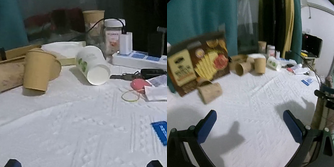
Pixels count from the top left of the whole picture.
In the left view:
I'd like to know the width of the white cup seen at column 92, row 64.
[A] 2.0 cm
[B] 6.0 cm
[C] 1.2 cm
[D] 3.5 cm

[B] 6.0 cm

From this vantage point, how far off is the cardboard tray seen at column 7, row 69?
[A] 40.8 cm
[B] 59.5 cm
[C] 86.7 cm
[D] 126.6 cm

[A] 40.8 cm

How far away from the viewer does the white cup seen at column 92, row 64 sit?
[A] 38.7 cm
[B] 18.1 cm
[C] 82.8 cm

[A] 38.7 cm

